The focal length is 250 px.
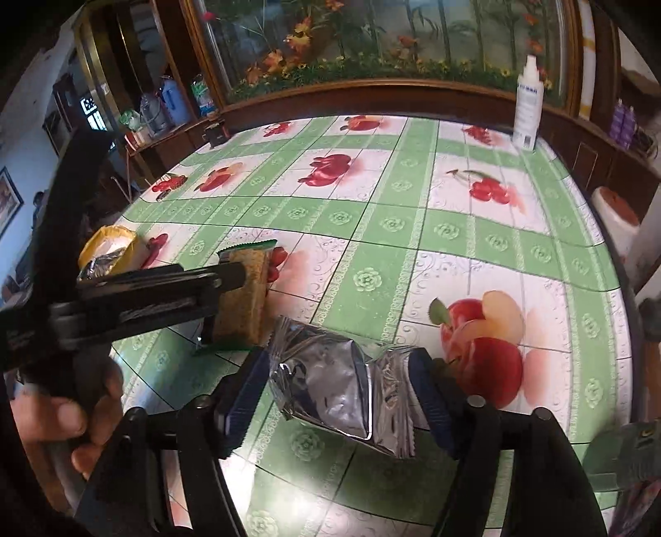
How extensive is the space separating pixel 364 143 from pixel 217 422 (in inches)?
15.55

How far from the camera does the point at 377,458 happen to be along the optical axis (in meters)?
0.119

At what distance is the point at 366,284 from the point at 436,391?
0.121m

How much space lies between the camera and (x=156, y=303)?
8.8 cm

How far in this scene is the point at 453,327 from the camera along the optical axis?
0.158 m

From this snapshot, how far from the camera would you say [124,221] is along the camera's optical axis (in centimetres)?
37.6

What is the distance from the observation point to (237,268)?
0.159m

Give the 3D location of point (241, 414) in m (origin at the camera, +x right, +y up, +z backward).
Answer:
(-0.033, -0.045, -0.076)

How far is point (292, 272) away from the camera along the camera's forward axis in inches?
8.35

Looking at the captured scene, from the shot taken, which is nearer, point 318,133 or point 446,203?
point 446,203

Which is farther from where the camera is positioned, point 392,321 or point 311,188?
point 311,188

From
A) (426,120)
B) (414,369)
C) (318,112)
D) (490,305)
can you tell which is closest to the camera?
(414,369)

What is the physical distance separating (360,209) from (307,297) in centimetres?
11.1

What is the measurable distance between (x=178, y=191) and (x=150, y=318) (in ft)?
1.378

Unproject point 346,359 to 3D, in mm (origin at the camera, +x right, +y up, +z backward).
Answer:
(4, -36, -119)

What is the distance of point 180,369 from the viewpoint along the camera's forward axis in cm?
17.2

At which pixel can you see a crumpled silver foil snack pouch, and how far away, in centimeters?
(330,379), 11.5 centimeters

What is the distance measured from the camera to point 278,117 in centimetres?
108.1
